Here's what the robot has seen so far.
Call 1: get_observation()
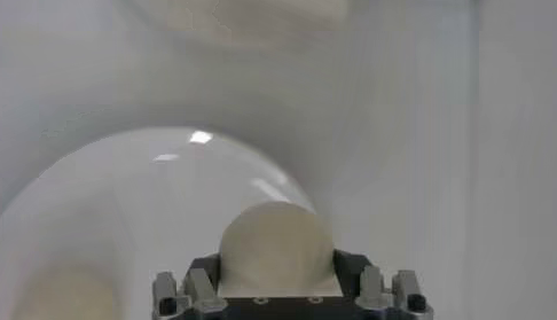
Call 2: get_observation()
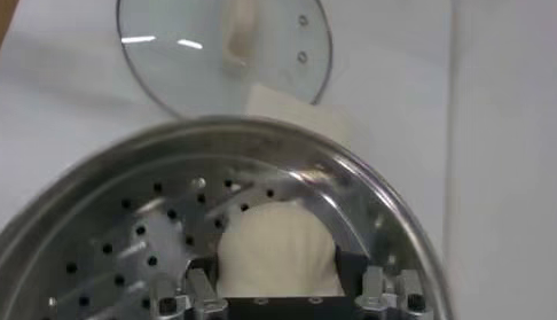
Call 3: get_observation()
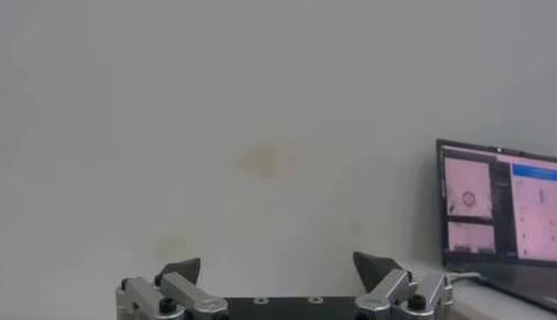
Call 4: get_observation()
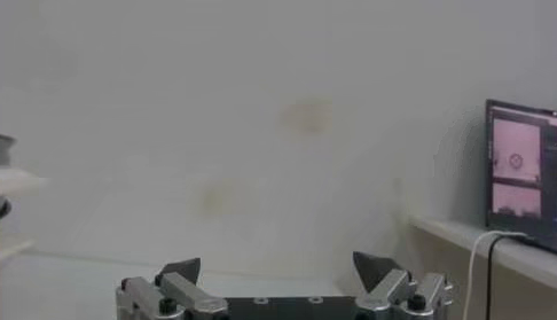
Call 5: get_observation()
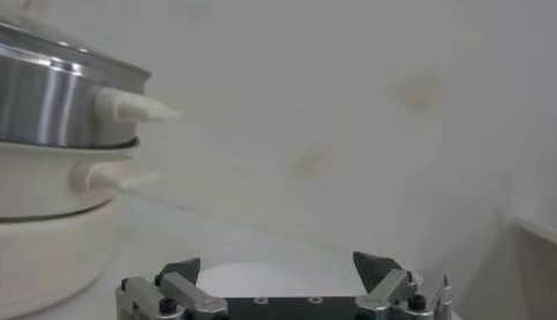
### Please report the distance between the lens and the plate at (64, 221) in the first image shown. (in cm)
Roughly 30.5 cm.

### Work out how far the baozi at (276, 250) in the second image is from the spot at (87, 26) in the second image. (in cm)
Roughly 36.5 cm.

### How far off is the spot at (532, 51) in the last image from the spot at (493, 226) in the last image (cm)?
Roughly 32.4 cm.

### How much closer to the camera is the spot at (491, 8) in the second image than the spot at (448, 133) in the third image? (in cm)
25.0 cm.

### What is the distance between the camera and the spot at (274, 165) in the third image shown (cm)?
Roughly 73.9 cm.

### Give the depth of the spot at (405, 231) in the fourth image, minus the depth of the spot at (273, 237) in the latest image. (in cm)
10.7 cm.

